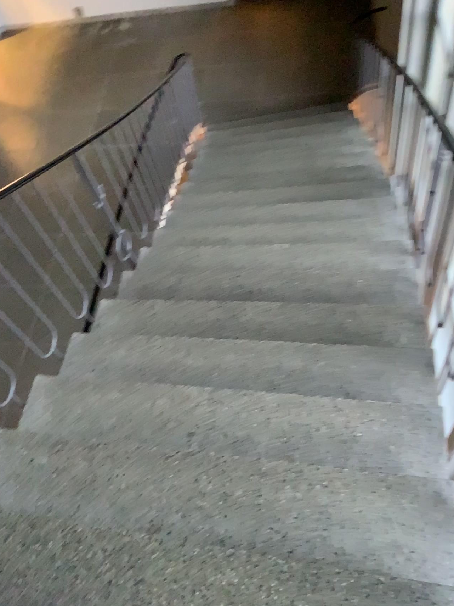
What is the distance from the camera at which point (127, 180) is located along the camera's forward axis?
3.26 meters

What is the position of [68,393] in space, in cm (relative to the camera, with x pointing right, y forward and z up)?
(-64, 230, -37)

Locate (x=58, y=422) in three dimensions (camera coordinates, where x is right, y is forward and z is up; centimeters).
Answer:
(-64, 216, -45)

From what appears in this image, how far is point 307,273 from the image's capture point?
3.05 meters

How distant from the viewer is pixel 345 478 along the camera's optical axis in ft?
5.88

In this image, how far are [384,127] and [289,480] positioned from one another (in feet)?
12.5

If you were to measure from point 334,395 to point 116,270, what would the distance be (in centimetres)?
147

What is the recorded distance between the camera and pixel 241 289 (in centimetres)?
298

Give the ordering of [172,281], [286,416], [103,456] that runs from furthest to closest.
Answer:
[172,281]
[286,416]
[103,456]

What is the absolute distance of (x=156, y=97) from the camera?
400cm

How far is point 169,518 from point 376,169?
345cm

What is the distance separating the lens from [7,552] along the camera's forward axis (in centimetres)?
166

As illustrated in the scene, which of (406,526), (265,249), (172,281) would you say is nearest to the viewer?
(406,526)

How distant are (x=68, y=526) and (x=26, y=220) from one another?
1156 mm

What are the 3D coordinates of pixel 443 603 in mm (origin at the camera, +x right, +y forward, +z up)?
(541, 1418, -749)

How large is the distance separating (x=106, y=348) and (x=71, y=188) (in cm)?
75

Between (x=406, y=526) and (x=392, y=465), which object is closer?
(x=406, y=526)

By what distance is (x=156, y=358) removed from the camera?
2.45 m

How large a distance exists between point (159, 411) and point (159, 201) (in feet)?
6.60

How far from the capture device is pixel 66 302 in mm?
2541

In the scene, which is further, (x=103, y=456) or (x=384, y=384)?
(x=384, y=384)

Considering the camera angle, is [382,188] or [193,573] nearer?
[193,573]

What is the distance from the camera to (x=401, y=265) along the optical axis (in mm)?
3018
